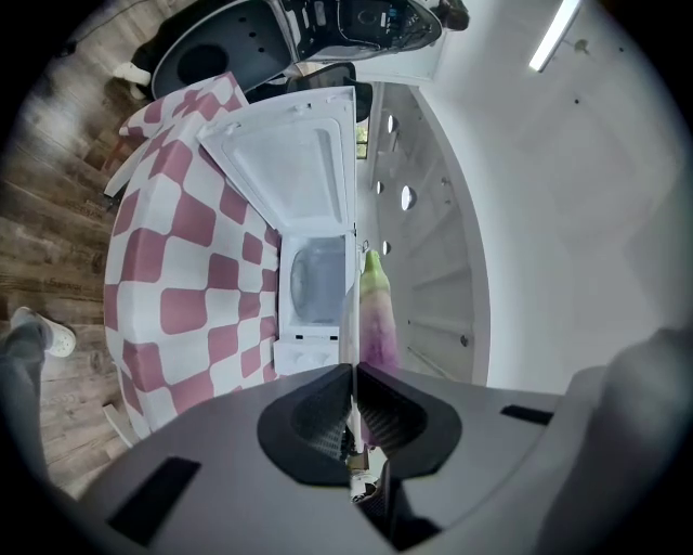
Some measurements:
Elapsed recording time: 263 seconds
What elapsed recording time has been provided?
263 seconds
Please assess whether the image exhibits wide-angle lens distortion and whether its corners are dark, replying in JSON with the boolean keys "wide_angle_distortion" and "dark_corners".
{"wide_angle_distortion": true, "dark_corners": true}
Report the depth value at the microwave at (317, 281). I need it in centimetres. Reply in plain English.
The microwave at (317, 281) lies at roughly 50.6 cm from the camera.
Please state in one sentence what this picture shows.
The picture shows a wide-angle view from behind a gripper, with a purple and green vegetable-like object near its jaws and an open white appliance on a checkered cloth.
Of the eggplant at (377, 315) and the point at (250, 182), which lies nearer to the camera? Reply in plain English.
Looking at the eggplant at (377, 315) and the point at (250, 182), the camera sits closer to the eggplant at (377, 315).
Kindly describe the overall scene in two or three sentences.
The scene is an indoor room with a wood-patterned floor, white surfaces and a table covered by a pink and white checkered cloth. A white appliance with its door open stands by the cloth, and a purple object with a green end lies ahead of a dark-jawed gripper. Black chairs are visible in the background, and part of a person's leg and a light-coloured shoe appear at one side.
